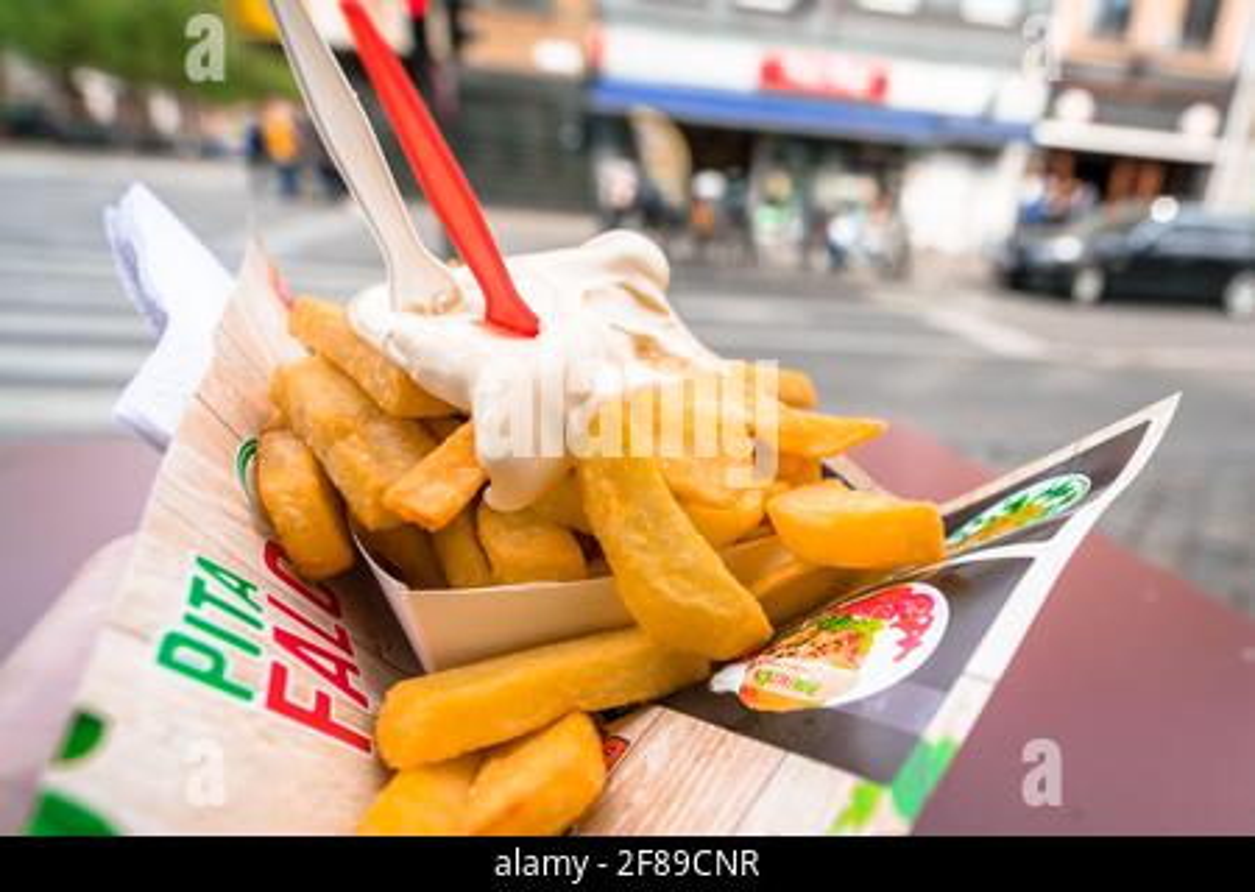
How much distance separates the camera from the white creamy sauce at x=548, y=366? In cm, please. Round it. About 25 centimetres.
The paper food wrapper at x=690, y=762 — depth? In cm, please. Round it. About 23 centimetres.
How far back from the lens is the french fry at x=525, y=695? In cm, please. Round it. About 24 centimetres.
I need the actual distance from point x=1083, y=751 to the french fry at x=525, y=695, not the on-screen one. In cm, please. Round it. About 13 centimetres.
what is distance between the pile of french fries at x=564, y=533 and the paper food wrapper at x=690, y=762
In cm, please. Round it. About 6 centimetres.
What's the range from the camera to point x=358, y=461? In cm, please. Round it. About 26 centimetres.
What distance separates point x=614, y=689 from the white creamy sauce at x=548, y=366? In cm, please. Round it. About 7 centimetres.
